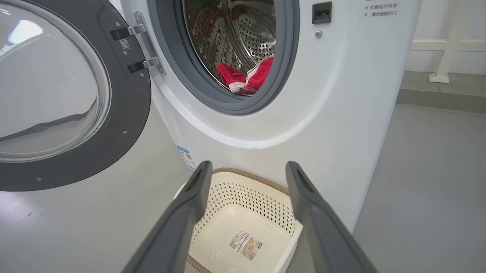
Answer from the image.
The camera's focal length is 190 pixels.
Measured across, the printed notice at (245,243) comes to 5 cm.
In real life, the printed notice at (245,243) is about 8 cm long.
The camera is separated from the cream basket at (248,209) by 57 cm.
